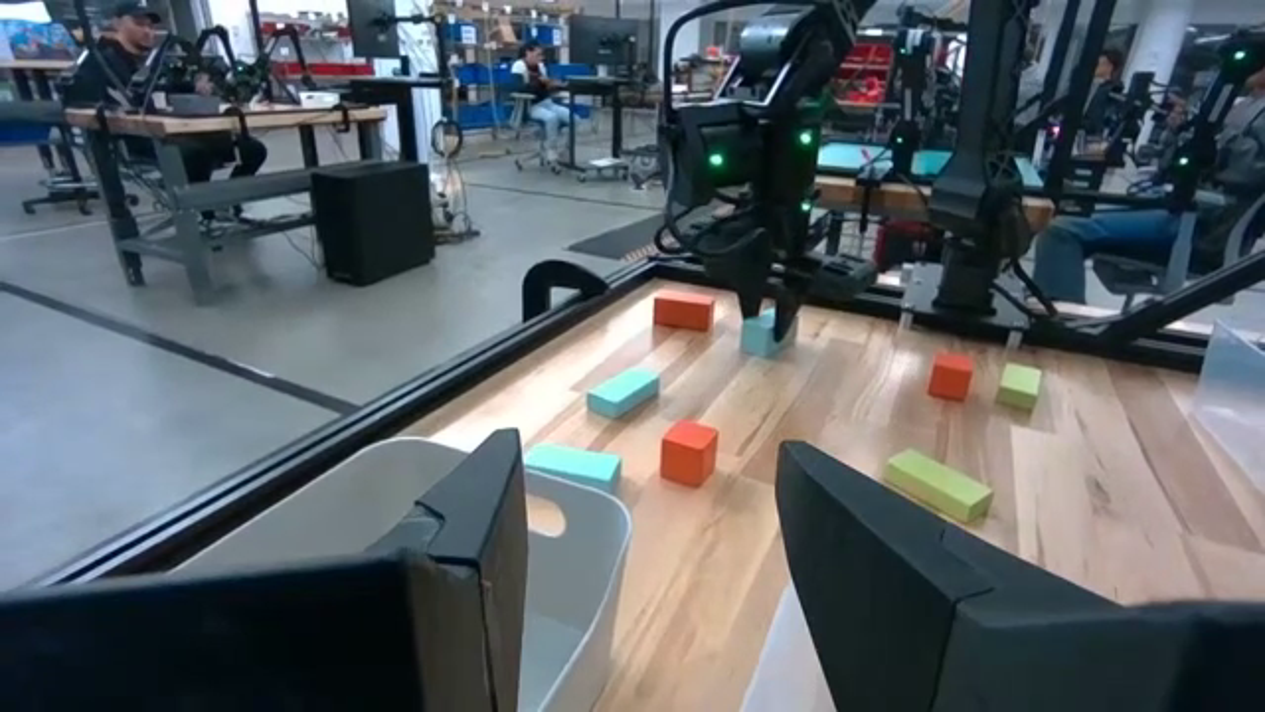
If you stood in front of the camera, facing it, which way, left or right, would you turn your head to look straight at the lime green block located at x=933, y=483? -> left
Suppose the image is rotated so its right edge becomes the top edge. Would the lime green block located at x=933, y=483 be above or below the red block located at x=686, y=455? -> above
